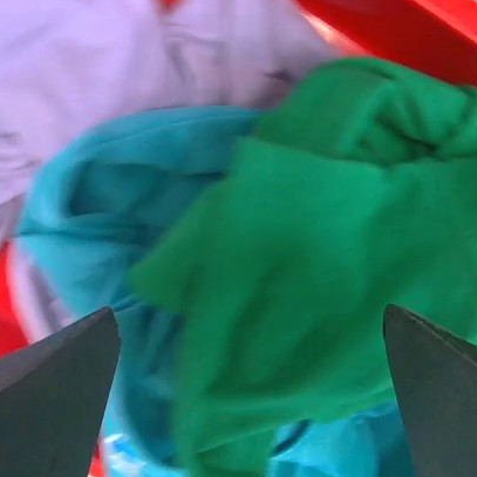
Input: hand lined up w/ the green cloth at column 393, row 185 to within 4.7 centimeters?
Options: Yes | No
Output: No
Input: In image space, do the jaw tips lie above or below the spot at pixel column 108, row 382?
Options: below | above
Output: above
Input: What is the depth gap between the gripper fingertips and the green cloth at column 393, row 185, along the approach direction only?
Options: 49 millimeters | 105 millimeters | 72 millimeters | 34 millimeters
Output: 72 millimeters
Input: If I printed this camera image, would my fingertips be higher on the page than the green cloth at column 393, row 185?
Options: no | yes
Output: no
